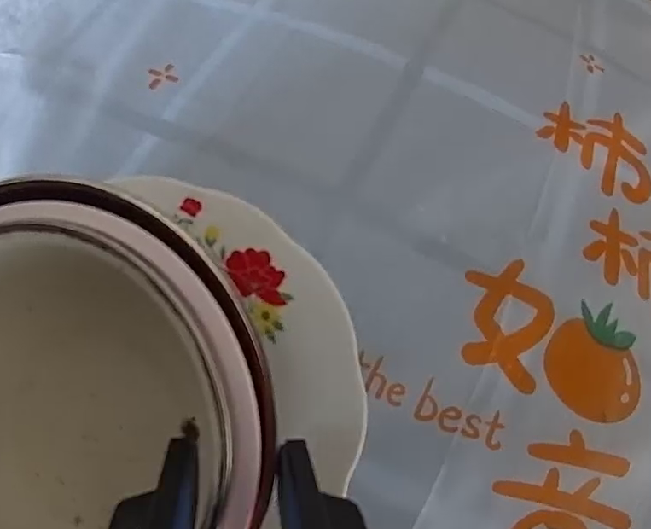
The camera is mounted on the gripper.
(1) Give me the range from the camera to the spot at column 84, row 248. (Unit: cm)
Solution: 11.7
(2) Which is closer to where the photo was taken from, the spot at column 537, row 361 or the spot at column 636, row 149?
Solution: spot at column 537, row 361
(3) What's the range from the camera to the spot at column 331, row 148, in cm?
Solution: 26.2
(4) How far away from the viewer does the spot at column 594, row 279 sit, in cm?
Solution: 24.1
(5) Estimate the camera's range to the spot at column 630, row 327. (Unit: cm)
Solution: 23.2
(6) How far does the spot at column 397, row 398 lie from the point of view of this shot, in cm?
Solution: 21.2
